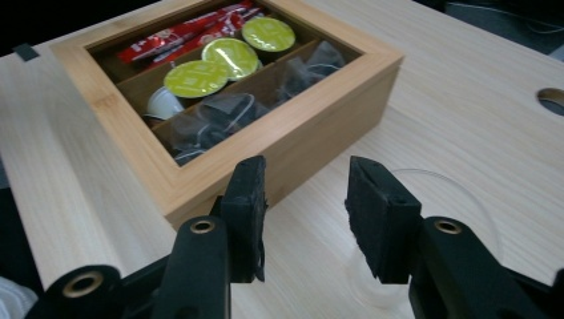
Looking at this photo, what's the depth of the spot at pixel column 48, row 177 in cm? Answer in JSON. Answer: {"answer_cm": 28.5}
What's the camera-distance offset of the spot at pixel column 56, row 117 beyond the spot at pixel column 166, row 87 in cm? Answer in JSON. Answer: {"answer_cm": 9.8}
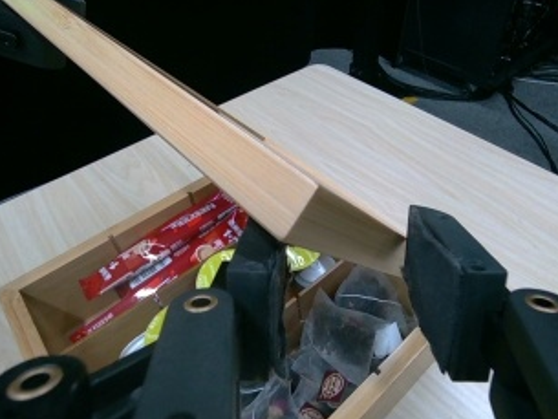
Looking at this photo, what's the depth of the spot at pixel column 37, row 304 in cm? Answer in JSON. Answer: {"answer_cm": 30.2}
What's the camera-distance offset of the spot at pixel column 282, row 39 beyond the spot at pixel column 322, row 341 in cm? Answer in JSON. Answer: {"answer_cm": 111.6}
